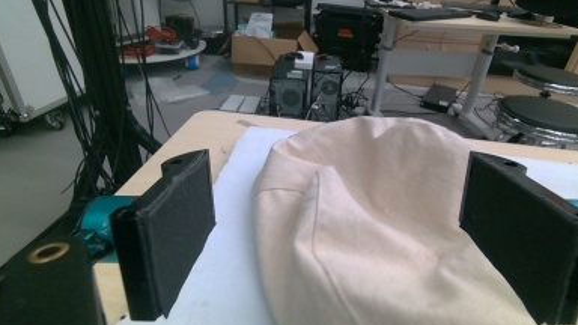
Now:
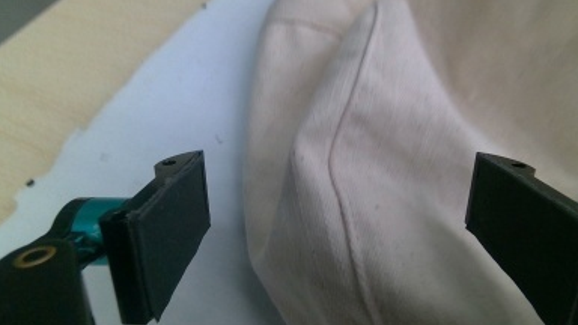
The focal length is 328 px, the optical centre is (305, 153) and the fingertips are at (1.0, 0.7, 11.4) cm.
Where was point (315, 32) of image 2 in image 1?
[286, 192]
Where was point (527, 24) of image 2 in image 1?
[399, 167]
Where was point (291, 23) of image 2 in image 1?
[272, 189]
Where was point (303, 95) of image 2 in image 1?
[288, 227]
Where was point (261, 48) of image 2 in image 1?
[256, 207]
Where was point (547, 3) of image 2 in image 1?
[403, 156]
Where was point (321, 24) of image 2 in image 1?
[288, 188]
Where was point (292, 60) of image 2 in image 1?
[278, 210]
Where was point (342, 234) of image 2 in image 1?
[326, 278]
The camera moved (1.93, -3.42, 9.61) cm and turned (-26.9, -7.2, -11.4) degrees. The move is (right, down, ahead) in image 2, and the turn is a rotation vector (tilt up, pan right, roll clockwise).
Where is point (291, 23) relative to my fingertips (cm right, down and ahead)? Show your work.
Same point in image 1: (272, 189)
Lens distortion: small
Corrected for the turn = (272, 189) rotated by (26.9, 7.2, 11.4) degrees = (322, 27)
Shift in x = 322 - 291 = 31 px
Pixels from centre = 322 - 305 = 17 px
Depth = (focal length · move right - pixels from centre · move ahead) / shift = (328 · 1.93 - 17 · 9.61) / 31 = (633.04 - 163.37) / 31 = 469.67 / 31 = 15.2 cm
Right of the camera = (x - centre x) · depth / focal length = (291 - 305) · 15.2 / 328 = -0.6 cm
Down from the camera = (y - centre y) · depth / focal length = (23 - 153) · 15.2 / 328 = -6.0 cm
From the fingertips = (right, down, depth) - fingertips = (-0.6, -6.0, 15.2) - (1.0, 0.7, 11.4) = (-1.6, -6.7, 3.8) cm
Between the fingers? no
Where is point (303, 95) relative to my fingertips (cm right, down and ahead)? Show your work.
Same point in image 1: (288, 227)
Lens distortion: small
Corrected for the turn = (288, 227) rotated by (26.9, 7.2, 11.4) degrees = (331, 70)
Shift in x = 331 - 303 = 28 px
Pixels from centre = 331 - 305 = 26 px
Depth = (focal length · move right - pixels from centre · move ahead) / shift = (328 · 1.93 - 26 · 9.61) / 28 = (633.04 - 249.86) / 28 = 383.18 / 28 = 13.7 cm
Right of the camera = (x - centre x) · depth / focal length = (303 - 305) · 13.7 / 328 = -0.1 cm
Down from the camera = (y - centre y) · depth / focal length = (95 - 153) · 13.7 / 328 = -2.4 cm
From the fingertips = (right, down, depth) - fingertips = (-0.1, -2.4, 13.7) - (1.0, 0.7, 11.4) = (-1.1, -3.1, 2.3) cm
Between the fingers? no
